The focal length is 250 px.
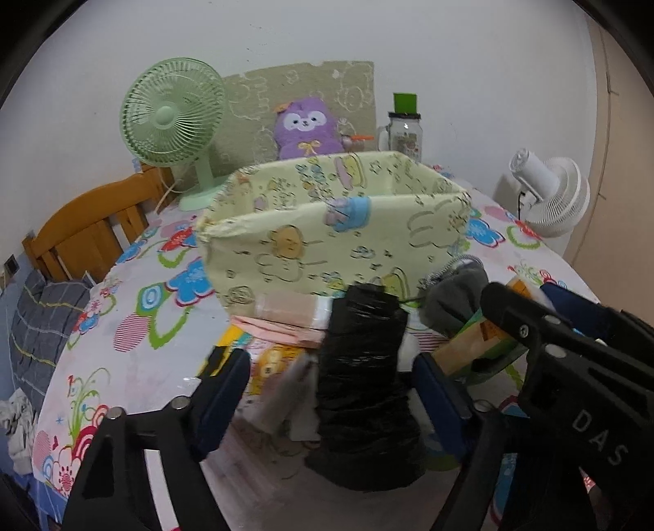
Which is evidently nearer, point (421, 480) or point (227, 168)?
point (421, 480)

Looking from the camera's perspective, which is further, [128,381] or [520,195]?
[520,195]

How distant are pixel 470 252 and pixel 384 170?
14.3 cm

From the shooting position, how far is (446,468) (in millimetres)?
110

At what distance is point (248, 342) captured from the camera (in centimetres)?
15.5

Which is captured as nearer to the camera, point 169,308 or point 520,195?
point 169,308

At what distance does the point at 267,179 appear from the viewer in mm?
266

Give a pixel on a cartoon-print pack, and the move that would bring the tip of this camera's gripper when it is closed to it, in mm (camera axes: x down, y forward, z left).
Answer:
(270, 364), offset (11, 7, 34)

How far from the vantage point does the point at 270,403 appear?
0.395 ft

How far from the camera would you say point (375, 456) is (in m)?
0.091

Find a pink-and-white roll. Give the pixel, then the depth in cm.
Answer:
(294,309), 16.1 cm

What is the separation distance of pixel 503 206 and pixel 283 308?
3.091 ft

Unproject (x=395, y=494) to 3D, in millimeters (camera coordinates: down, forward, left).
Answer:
(120, 104, -38)

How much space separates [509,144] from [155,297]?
1003 millimetres

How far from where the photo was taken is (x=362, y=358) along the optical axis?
109mm

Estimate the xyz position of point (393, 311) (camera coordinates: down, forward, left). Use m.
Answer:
(0.012, 0.113, -0.029)

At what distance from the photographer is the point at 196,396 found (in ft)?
0.234

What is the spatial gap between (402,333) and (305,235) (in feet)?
0.268

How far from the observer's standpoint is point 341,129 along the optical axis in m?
0.556
